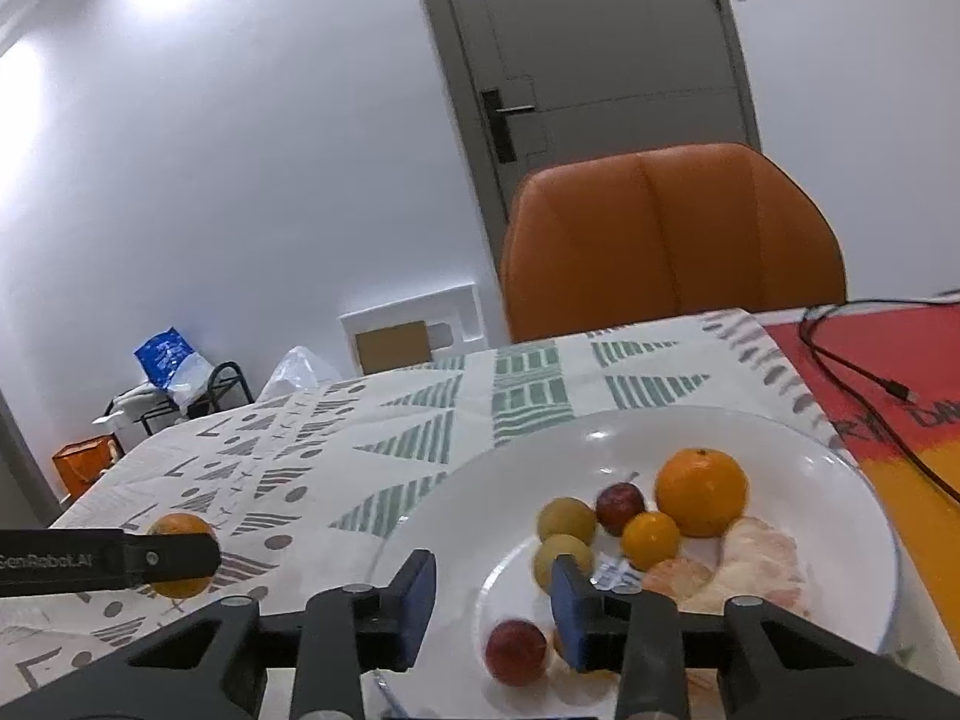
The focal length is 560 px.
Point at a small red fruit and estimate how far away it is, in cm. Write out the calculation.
Location: (515, 650)
Opposite edges: (483, 650), (546, 655)
Span in the image = √((546 − 483)² + (655 − 650)²) = 63 px
Real span ≈ 2.1 cm
Distance = focal length × real span / span in the image = 560 × 2.1 / 63 = 18.7 cm
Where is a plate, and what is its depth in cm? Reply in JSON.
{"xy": [842, 506], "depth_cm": 18.8}
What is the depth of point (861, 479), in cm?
18.8
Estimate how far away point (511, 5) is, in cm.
127.5
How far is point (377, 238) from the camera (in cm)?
165.7
